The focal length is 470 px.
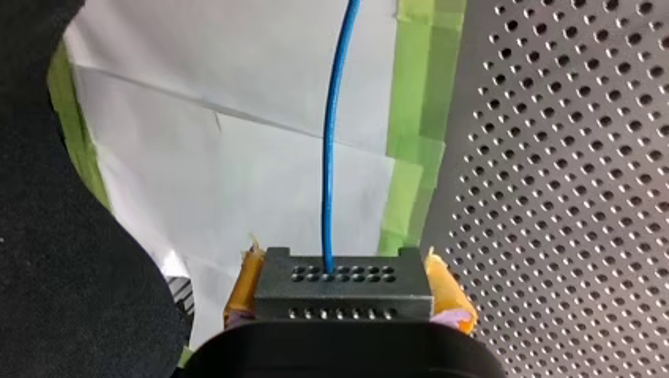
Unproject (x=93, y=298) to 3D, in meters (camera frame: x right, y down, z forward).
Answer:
(-0.298, 0.118, 0.586)

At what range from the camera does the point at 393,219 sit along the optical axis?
46.5 cm

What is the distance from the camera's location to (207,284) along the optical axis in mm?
670

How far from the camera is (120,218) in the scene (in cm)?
64.0

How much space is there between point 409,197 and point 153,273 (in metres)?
0.399

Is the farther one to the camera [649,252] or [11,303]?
[11,303]

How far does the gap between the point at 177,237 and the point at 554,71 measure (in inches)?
19.09

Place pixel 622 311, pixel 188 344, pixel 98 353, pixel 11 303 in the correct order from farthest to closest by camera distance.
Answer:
pixel 188 344, pixel 98 353, pixel 11 303, pixel 622 311

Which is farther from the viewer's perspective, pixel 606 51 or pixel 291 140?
pixel 291 140

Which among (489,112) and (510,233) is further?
(510,233)

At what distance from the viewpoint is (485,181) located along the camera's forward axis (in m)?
0.412

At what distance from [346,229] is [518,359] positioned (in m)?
0.223

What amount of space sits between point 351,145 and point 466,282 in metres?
0.177

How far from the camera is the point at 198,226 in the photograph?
0.598 metres

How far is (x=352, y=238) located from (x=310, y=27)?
21.3 centimetres

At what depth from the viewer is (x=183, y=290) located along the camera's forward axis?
0.700 meters

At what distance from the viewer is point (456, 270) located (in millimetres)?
466

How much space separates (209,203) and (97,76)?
0.607 ft

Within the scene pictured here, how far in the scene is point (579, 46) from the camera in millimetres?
338

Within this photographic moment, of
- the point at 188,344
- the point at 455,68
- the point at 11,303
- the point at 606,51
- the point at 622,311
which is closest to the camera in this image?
the point at 606,51

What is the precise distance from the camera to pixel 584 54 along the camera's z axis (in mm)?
336

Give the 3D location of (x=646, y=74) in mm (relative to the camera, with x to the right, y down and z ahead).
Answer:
(213, -88, 328)

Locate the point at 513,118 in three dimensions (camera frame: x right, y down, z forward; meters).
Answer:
(0.140, -0.066, 0.376)
